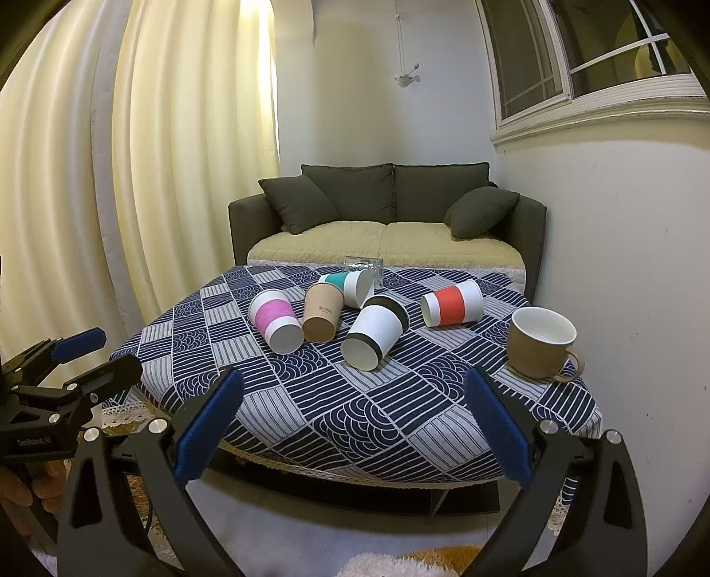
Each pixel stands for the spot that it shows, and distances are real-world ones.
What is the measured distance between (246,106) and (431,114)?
1.130m

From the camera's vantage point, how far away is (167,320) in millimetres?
491

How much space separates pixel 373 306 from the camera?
37.6 centimetres

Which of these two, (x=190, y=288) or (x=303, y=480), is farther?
(x=190, y=288)

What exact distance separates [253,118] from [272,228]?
0.869 m

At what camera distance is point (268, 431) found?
0.927ft

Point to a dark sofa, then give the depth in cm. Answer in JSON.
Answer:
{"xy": [386, 213], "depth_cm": 144.2}

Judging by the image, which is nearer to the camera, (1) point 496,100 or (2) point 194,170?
(2) point 194,170

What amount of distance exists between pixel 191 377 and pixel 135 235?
789mm

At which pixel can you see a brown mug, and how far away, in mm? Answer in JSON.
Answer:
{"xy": [542, 342], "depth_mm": 262}

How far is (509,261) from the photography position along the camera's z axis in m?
0.895

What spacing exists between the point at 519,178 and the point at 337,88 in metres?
1.203

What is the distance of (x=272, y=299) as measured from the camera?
1.342 ft

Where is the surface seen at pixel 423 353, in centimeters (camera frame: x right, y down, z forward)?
(10.3, 8.4, 37.5)

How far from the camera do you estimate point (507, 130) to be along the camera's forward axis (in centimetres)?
104.3

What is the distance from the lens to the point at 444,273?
657 millimetres

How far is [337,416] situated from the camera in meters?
0.276

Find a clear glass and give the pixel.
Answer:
[364, 263]

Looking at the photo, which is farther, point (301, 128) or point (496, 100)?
point (301, 128)

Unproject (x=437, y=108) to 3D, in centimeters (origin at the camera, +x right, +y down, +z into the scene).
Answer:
(50.7, -110.8, 128.2)
